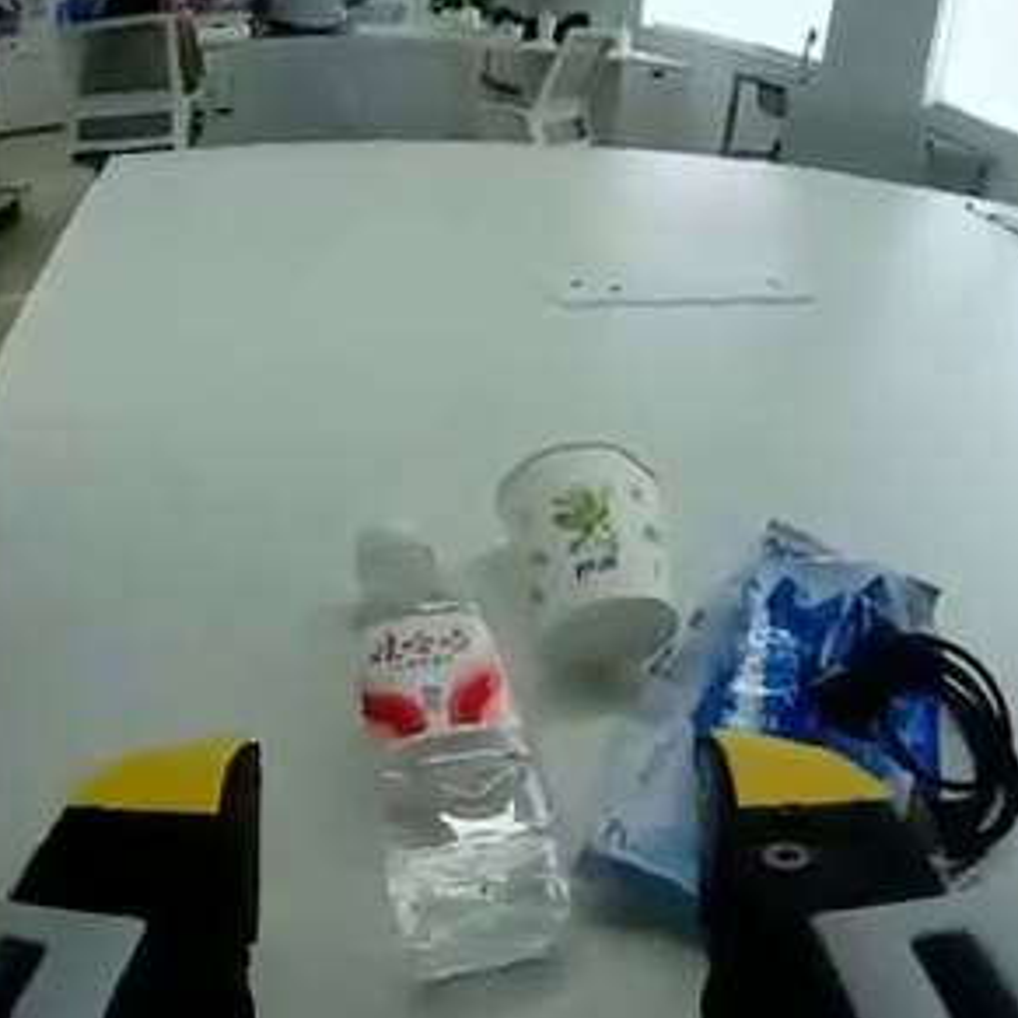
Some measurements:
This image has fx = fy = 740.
- sensor-to-blue wipes packet distance: 29 cm
- required jaw opening for the white paper cup seen at (x=578, y=502): 6 cm
- the white paper cup seen at (x=578, y=502) measured length: 9 cm
